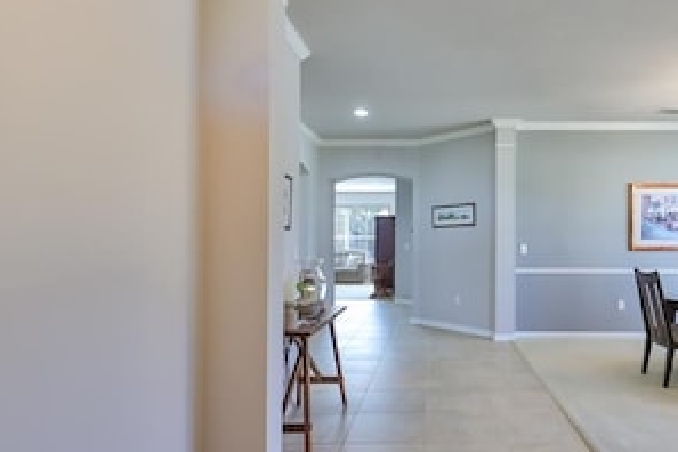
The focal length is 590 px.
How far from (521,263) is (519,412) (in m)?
3.32

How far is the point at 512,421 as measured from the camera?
157 inches

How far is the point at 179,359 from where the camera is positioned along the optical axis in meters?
2.51

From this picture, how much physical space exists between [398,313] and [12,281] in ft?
26.5

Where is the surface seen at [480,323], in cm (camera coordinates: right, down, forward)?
(181, 120, 730)

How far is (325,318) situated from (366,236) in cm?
1130

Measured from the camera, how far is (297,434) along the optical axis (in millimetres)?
3825

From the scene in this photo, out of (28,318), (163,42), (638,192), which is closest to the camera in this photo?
(28,318)

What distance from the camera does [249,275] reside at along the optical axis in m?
2.69

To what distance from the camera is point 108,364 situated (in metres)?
1.99

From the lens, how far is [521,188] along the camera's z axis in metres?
7.16

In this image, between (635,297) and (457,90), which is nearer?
(457,90)

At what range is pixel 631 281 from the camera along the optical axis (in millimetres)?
7027

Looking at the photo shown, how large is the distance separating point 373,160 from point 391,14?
5.05 metres

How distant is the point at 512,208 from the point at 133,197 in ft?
18.6

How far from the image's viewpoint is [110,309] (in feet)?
6.51

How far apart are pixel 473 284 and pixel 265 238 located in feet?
17.1

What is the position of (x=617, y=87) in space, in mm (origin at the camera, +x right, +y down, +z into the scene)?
(2678, -1324, 5283)

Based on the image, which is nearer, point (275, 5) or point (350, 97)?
point (275, 5)

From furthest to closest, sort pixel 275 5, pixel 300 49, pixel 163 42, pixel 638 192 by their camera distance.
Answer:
pixel 638 192, pixel 300 49, pixel 275 5, pixel 163 42

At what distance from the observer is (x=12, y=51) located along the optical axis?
1.50 meters

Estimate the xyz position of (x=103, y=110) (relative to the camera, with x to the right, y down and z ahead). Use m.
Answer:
(-0.71, -0.36, 1.89)

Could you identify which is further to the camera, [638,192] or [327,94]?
[638,192]
